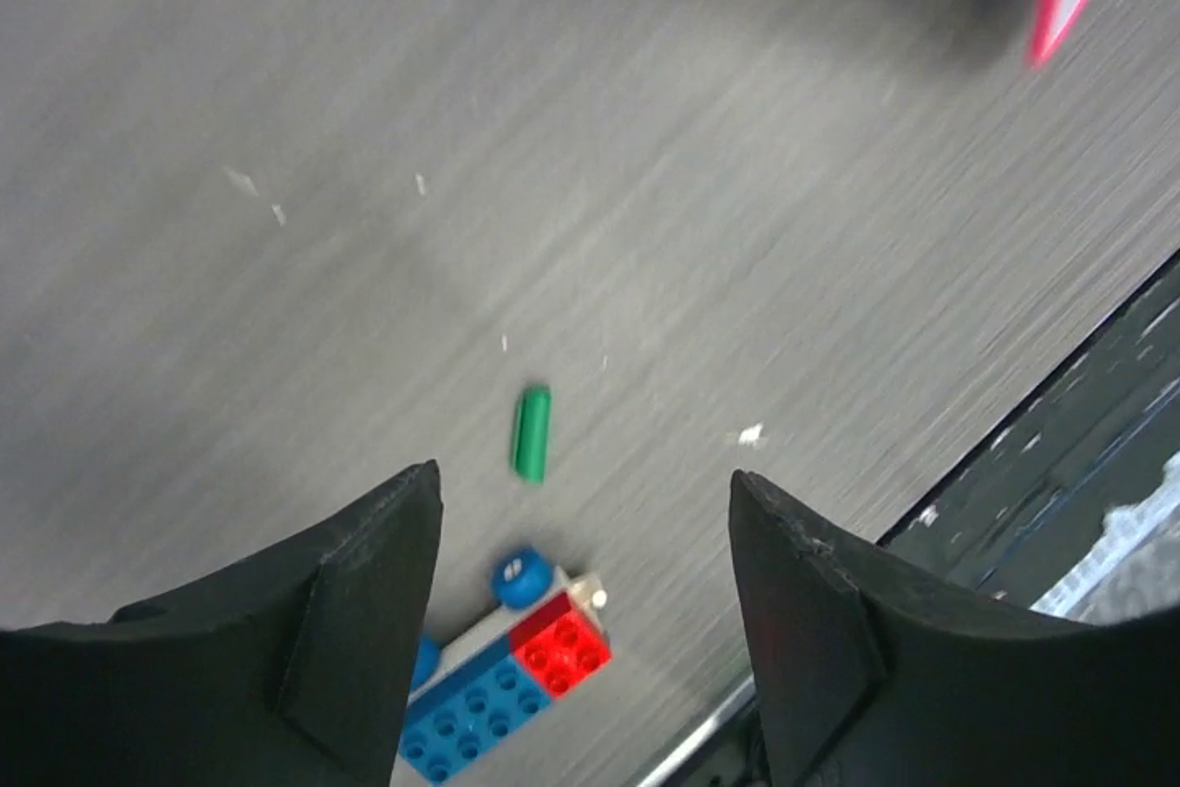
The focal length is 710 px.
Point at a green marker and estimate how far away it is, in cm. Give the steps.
Position in the image: (535, 405)
Edges: (526, 480), (535, 386)
Size in the image = sqrt((535 - 526)^2 + (480 - 386)^2) = 94 px
Actual size ≈ 4.3 cm
Distance = focal length * actual size / size in the image = 710 * 4.3 / 94 = 32.5 cm
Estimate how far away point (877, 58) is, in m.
0.31
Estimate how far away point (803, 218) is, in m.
0.32
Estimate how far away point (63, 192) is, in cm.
26.1
